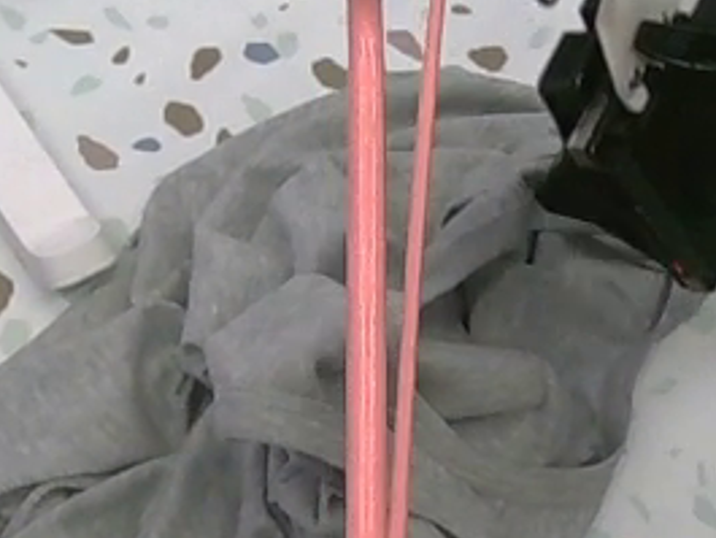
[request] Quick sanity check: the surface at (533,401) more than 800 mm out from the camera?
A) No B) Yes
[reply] A
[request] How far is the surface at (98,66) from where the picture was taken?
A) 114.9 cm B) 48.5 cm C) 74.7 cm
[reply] B
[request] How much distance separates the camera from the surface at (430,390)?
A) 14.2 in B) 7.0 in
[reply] A
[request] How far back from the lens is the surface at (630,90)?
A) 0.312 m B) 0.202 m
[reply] A
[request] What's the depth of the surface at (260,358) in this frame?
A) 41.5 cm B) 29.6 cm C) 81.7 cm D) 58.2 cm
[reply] B
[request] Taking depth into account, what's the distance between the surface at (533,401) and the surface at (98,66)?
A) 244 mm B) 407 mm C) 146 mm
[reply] A
